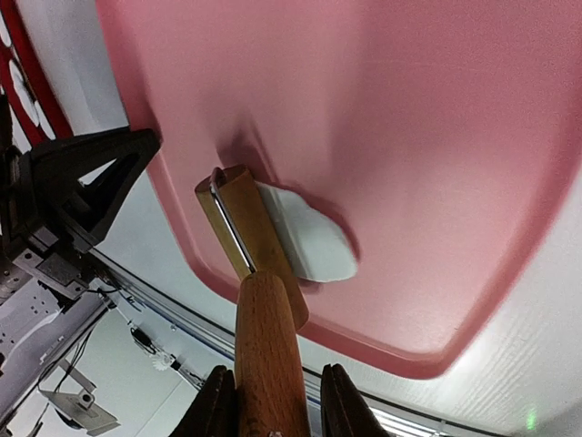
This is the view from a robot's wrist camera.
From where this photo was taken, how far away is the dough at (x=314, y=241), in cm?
Around 16.9 cm
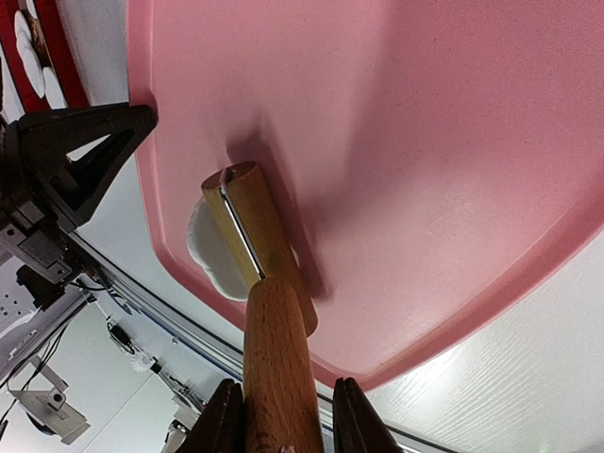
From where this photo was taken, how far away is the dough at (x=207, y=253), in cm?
Around 16.5 cm
